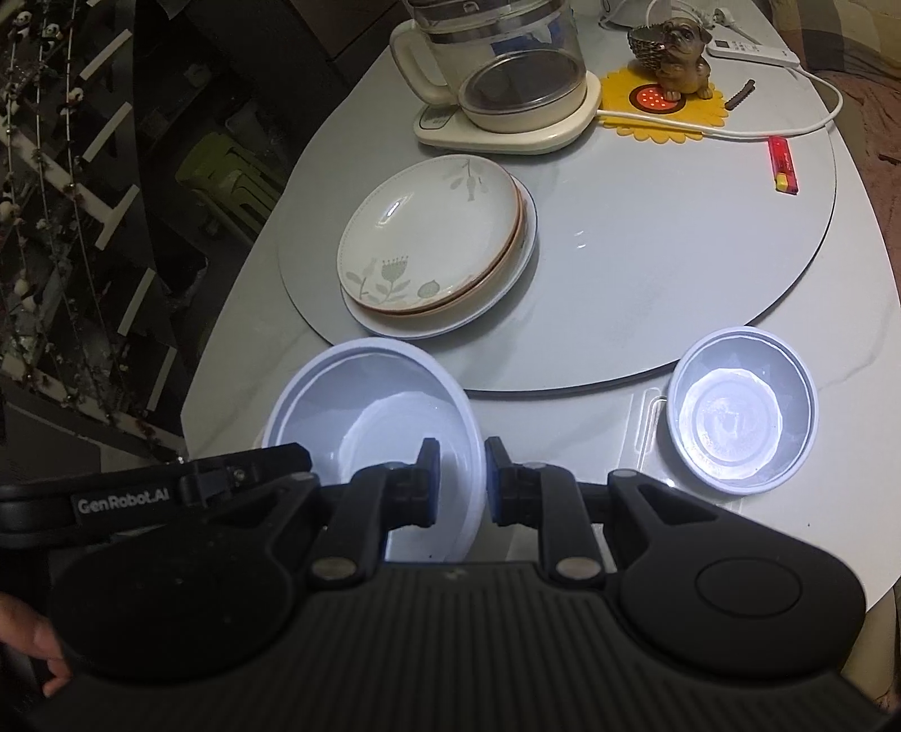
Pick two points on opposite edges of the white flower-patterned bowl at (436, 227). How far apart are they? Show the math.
True span ≈ 18.5 cm
Edges: (344, 289), (512, 180)
Apparent span = √((512 − 344)² + (289 − 180)²) = 200 px
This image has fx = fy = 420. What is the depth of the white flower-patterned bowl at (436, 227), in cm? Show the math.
Distance = focal length × true span / apparent span = 420 × 18.5 / 200 = 38.9 cm
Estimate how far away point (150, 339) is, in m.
1.320
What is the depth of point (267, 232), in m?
0.624
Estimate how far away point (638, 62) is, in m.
0.446
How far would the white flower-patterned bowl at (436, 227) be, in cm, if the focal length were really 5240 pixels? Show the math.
Distance = focal length × true span / apparent span = 5240 × 18.5 / 200 = 484.7 cm
